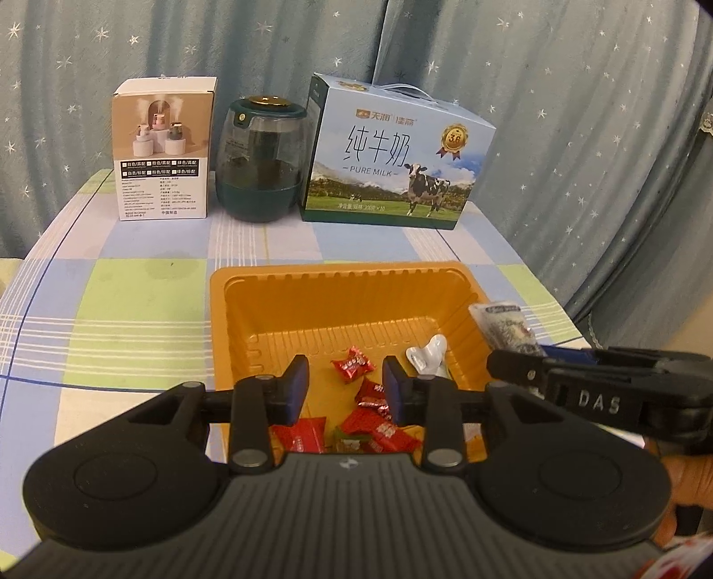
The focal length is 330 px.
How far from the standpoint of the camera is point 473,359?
0.329 meters

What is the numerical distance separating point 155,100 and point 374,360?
15.32 inches

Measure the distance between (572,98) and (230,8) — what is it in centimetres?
85.6

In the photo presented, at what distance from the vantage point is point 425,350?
320 millimetres

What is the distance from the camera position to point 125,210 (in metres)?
0.380

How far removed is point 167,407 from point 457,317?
32.7 centimetres

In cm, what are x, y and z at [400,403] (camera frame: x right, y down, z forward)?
(1.6, 3.8, 9.8)

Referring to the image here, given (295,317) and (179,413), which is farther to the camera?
(295,317)

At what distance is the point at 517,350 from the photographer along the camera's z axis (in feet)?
0.626

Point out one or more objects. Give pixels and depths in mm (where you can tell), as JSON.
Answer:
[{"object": "white packet", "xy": [430, 352], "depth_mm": 315}, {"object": "milk carton", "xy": [397, 156], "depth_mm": 447}, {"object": "clear snack packet", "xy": [504, 325]}, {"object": "checked tablecloth", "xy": [112, 290], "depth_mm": 302}, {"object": "dark green jar", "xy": [261, 161], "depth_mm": 387}, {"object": "orange tray", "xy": [339, 285], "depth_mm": 315}]

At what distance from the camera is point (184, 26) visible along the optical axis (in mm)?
390

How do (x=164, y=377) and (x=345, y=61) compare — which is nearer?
(x=164, y=377)

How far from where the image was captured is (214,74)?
487 millimetres

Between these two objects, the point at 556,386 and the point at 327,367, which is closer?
the point at 556,386

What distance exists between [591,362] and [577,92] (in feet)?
2.886

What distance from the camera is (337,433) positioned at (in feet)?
0.802

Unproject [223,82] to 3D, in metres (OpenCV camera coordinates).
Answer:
(-0.236, -0.379, 0.515)

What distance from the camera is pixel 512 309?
220 millimetres
